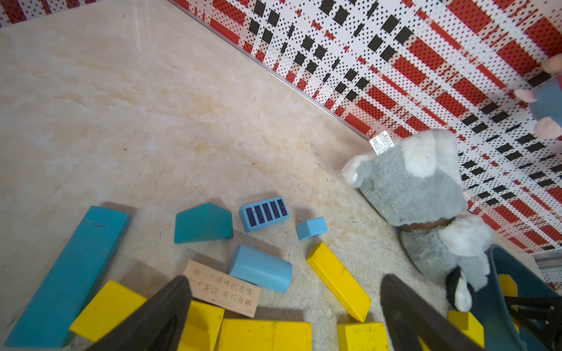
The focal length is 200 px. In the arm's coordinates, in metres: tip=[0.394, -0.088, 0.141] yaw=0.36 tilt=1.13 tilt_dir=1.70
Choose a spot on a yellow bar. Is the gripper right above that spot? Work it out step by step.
Yellow bar: pixel (339, 281)
Going straight down, the gripper lands at: (228, 301)
Offset right in the picture ≈ 0.129 m
Offset up in the picture ≈ 0.023 m
Picture right, in the arm's axes = (cos(yaw), sin(yaw)) = (cos(0.36), sin(0.36)) = (0.936, 0.352)
Picture up, in the arm's axes = (-sin(yaw), cos(yaw)) = (-0.352, 0.936)
Move = offset right · picture right + offset up · picture up = 0.129 · (0.936, 0.352) + 0.023 · (-0.352, 0.936) = (0.113, 0.067) m
Goal = tip + move = (0.394, -0.088) + (0.113, 0.067) = (0.507, -0.021) m
Length of the move = √(0.113² + 0.067²) = 0.131 m
Lined up (within 0.02 m)? 0.131 ≥ 0.02, so no
